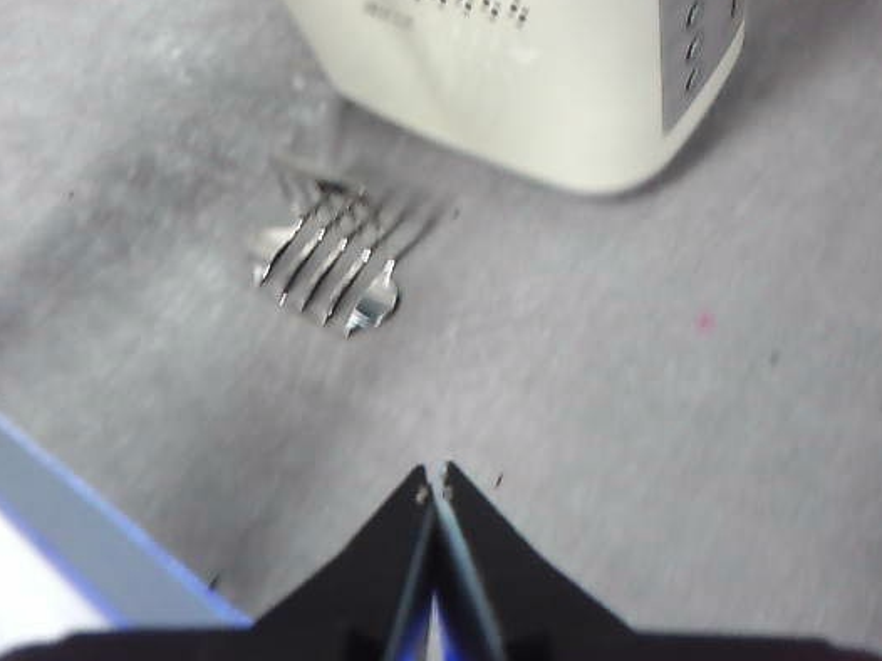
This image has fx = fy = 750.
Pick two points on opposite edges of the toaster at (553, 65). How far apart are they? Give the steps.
True size ≈ 23.8 cm
Opposite edges: (322, 65), (733, 65)
Size in the image = 733 − 322 = 411 px
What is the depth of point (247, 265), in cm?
48.9
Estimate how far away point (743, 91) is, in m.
0.438
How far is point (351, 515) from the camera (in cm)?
40.4
